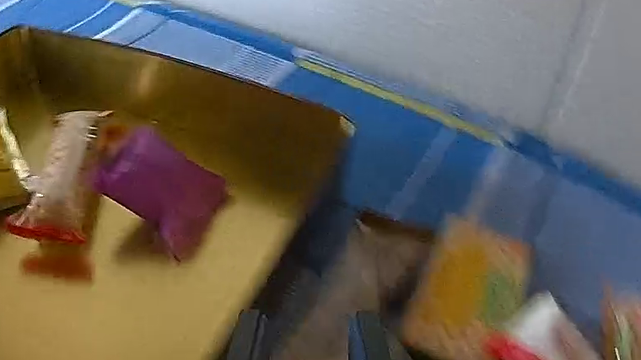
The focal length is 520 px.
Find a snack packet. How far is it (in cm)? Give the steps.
Position in the image: (150, 178)
Endpoints: (117, 148), (208, 226)
Size in the image = √((208 - 117)² + (226 - 148)²) = 120 px
Physical size ≈ 6.4 cm
Distance from the camera = focal length × physical size / size in the image = 520 × 6.4 / 120 = 27.7 cm
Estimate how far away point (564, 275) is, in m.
0.259
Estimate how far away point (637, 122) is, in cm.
33.2
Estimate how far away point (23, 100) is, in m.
0.351
